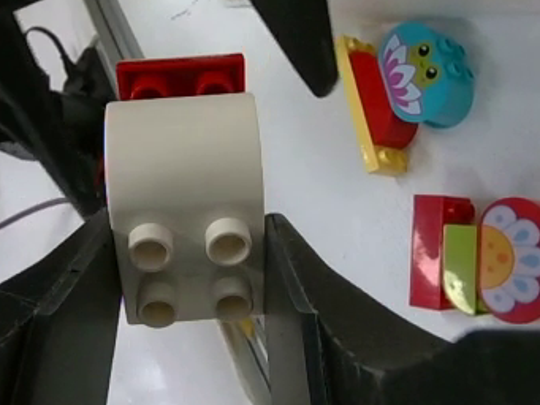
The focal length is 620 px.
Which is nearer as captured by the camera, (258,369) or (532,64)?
(532,64)

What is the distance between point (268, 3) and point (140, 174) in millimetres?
109

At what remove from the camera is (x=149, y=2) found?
0.617m

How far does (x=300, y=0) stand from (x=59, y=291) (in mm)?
133

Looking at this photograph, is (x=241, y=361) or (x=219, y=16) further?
(x=219, y=16)

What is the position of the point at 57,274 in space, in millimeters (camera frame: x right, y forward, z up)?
(-34, 98, -11)

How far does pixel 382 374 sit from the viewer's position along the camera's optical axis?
0.144 ft

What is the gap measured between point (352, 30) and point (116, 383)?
1.329 feet

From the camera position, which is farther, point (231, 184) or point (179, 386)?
point (179, 386)

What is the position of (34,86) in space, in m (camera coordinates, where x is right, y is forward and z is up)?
(-0.061, 0.155, 0.030)

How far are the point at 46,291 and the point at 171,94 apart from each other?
0.245 feet

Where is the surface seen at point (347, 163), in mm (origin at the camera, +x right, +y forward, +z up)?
(53, 437, 28)

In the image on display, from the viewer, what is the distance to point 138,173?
0.404 feet

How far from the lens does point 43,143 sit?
0.162 m

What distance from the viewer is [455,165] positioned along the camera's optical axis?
382mm

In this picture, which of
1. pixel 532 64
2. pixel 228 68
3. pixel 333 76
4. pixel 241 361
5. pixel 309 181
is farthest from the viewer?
pixel 241 361

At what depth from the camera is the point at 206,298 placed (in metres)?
0.135

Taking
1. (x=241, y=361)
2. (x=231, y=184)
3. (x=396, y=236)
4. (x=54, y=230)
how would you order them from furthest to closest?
(x=54, y=230)
(x=241, y=361)
(x=396, y=236)
(x=231, y=184)

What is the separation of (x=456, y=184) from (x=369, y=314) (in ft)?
1.019

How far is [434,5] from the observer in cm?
34.7

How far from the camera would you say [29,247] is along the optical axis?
2.498 feet

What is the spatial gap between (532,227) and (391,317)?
0.851 ft

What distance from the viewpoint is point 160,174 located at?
0.123 m
